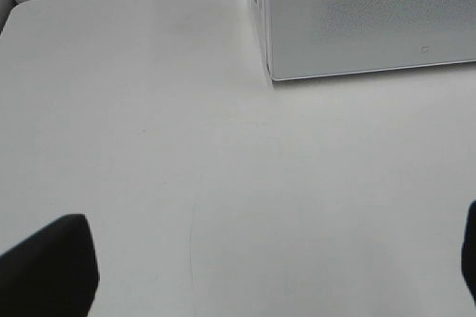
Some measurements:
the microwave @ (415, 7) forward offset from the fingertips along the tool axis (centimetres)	39.6
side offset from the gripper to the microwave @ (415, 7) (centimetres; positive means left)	-14.3
